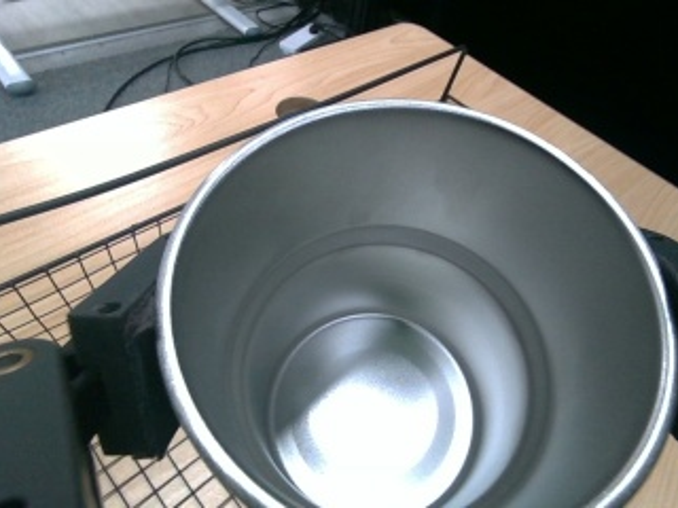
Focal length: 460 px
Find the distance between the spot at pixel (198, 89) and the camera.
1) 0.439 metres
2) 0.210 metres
1) 0.439 metres
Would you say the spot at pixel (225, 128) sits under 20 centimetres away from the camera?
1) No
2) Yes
1) No
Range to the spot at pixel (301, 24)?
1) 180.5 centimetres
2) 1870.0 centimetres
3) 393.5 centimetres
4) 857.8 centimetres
1) 180.5 centimetres
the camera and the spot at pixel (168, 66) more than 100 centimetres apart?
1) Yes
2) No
1) Yes
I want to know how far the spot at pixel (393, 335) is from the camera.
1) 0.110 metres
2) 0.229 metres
1) 0.110 metres
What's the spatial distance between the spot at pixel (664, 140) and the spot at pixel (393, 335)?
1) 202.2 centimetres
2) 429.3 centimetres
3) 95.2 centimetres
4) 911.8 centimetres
3) 95.2 centimetres
